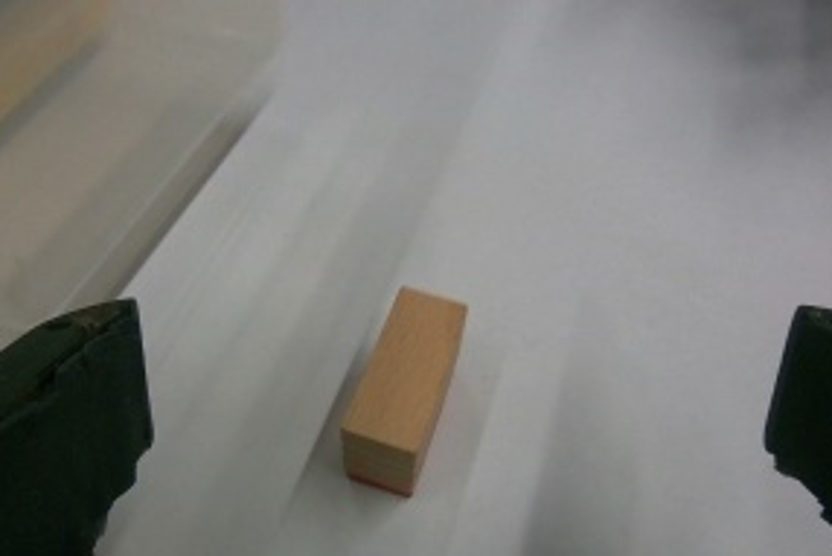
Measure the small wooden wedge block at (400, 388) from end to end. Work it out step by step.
Physical size ~ 4.0 cm
Edges: (370, 481), (431, 296)
Apparent size = sqrt((431 - 370)**2 + (481 - 296)**2) = 195 px
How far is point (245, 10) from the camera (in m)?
0.167
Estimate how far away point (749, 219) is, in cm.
18.5
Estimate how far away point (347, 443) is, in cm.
12.0
